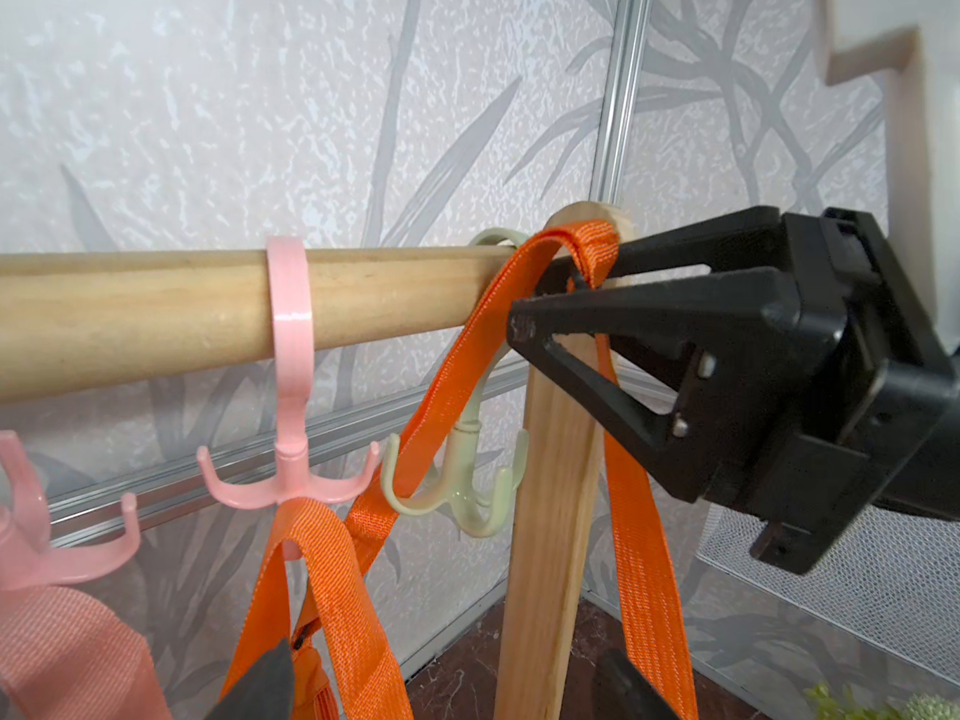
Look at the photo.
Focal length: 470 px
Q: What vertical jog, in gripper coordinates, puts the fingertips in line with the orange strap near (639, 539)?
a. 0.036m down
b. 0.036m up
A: a
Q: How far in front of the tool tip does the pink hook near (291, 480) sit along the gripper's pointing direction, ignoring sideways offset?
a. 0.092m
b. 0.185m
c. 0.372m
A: a
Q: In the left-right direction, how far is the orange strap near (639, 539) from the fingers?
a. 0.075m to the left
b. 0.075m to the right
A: b
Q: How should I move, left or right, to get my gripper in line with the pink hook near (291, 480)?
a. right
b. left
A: b
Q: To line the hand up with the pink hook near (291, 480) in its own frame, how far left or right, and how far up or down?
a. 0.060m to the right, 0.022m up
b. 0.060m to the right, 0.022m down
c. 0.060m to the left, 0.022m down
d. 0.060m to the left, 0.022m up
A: c
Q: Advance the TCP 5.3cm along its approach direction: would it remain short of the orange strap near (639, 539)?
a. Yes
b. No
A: a
